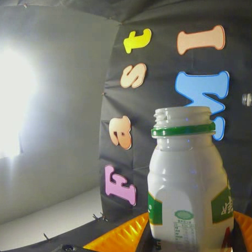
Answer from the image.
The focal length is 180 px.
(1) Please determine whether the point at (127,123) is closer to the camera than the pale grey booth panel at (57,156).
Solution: Yes
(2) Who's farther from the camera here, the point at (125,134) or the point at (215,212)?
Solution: The point at (125,134)
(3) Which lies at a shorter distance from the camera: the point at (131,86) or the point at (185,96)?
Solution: The point at (185,96)
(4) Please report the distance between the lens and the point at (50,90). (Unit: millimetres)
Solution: 1319 mm
